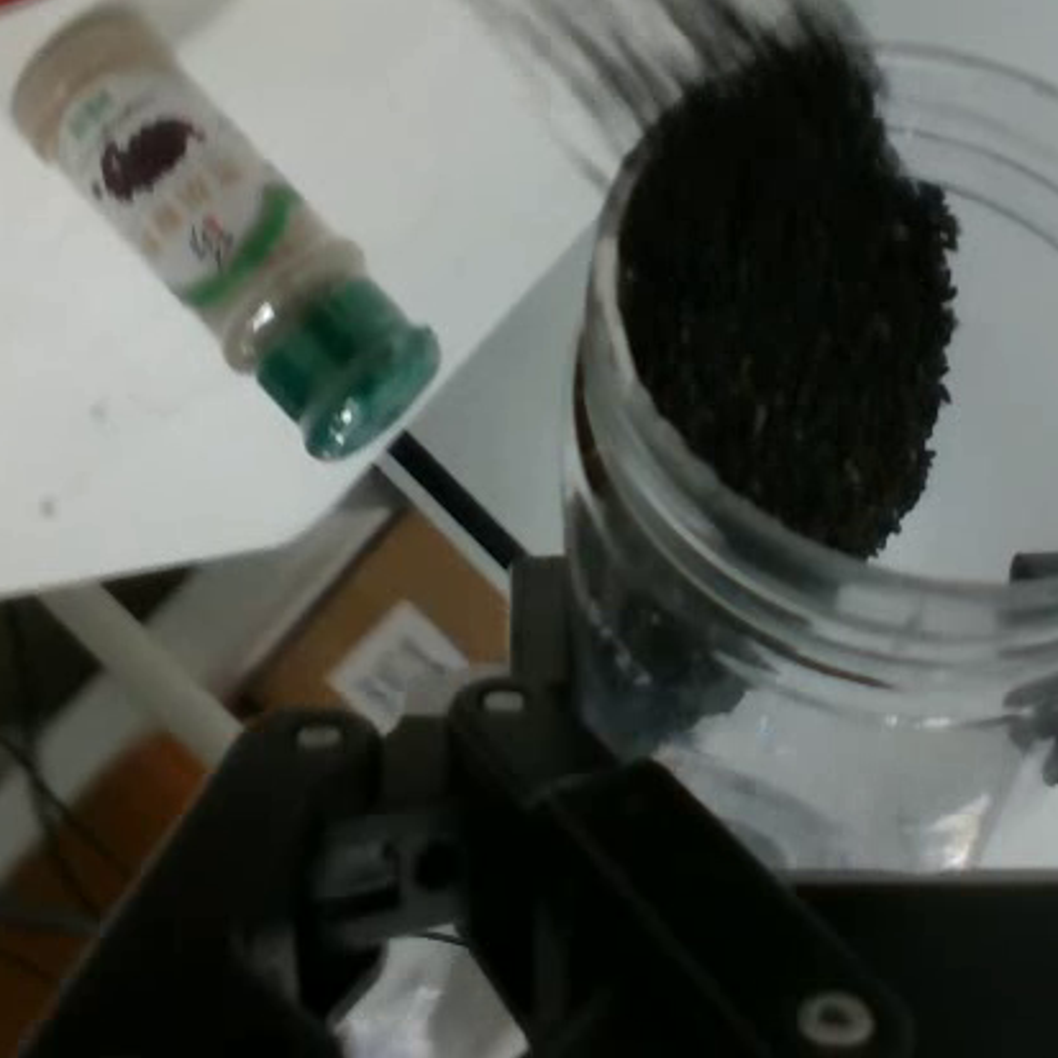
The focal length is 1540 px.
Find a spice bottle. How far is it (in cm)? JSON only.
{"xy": [108, 111], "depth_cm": 33.0}
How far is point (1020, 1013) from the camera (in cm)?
10.2
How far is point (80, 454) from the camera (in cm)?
50.3
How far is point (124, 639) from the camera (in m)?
1.167
